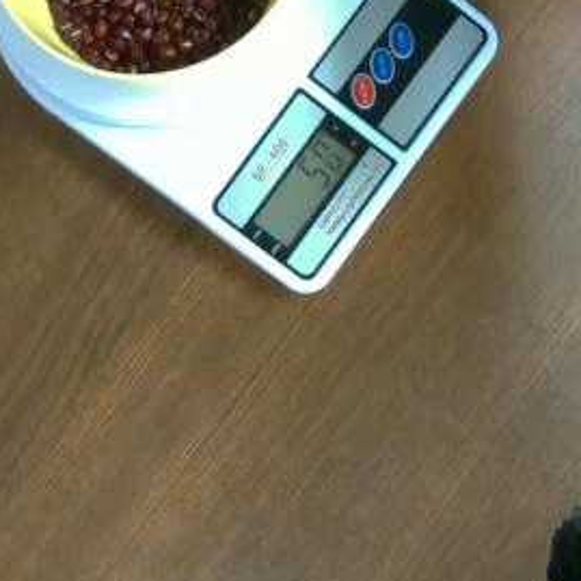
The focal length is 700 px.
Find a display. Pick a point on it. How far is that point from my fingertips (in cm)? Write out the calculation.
Where the fingertips would meet: at (229, 543), depth ~ 9.5 cm
Display: at (314, 176), depth ~ 31.2 cm
Ahead = object depth - fingertip depth = 31.2 - 9.5 = 21.7 cm
Right of the fingertips ~ 3.5 cm
Down from the fingertips ~ -8.7 cm
Distance = sqrt(ahead**2 + right**2 + down**2) = sqrt(21.7**2 + 3.5**2 + (-8.7)**2) = 23.6 cm
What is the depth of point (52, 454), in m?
0.327
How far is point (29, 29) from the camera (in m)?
0.256
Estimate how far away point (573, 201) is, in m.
0.328
